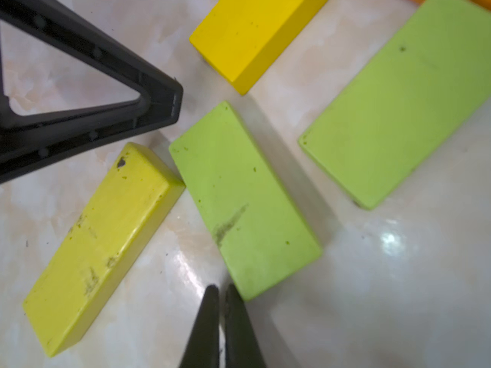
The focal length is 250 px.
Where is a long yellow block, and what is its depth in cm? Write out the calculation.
Pixel: (139, 190)
Edges: (69, 232), (126, 271)
Size in the image = √((126 − 69)² + (271 − 232)²) = 69 px
Physical size ≈ 3.1 cm
Distance = focal length × physical size ÷ size in the image = 250 × 3.1 ÷ 69 = 11.2 cm
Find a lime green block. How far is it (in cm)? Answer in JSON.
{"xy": [458, 50], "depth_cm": 7.3}
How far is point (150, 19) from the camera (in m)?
0.137
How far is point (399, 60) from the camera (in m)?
0.078
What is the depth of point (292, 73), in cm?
10.5
